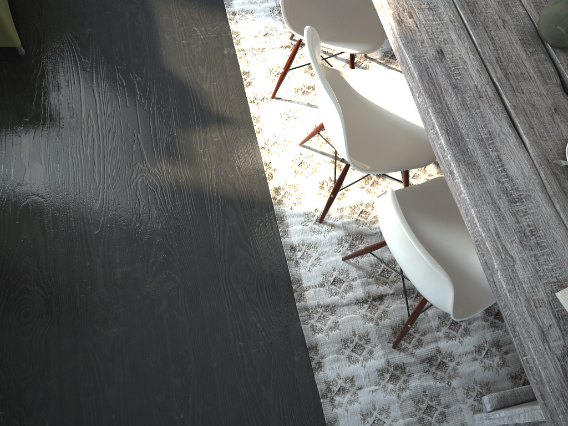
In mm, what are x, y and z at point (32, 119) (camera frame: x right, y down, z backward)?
(-1109, -412, -2169)

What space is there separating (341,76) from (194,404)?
1300mm

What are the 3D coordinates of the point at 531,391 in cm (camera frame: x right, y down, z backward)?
(84, 60, -166)

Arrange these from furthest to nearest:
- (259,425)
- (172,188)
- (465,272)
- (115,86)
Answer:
1. (115,86)
2. (172,188)
3. (259,425)
4. (465,272)

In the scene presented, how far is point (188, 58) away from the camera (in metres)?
2.39

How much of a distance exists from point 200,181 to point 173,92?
49cm

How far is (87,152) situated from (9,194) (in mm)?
352

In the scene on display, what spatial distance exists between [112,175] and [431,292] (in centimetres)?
139

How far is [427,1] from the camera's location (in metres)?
1.56

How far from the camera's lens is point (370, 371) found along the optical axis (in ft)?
5.93

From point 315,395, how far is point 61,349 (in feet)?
3.03

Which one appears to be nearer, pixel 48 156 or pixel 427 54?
pixel 427 54

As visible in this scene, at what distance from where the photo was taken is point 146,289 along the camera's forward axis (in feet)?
6.18

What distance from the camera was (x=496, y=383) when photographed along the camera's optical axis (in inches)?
72.0

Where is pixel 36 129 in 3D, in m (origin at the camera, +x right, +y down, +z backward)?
(-1.08, -0.36, -2.15)

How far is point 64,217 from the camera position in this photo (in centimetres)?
198

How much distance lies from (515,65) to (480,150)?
1.15ft

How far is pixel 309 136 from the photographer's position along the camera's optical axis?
6.89ft

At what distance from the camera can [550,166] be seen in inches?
51.8

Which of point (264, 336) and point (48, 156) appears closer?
point (264, 336)

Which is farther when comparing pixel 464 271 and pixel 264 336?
pixel 264 336

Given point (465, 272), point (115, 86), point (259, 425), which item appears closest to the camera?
point (465, 272)

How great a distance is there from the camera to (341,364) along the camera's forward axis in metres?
1.81
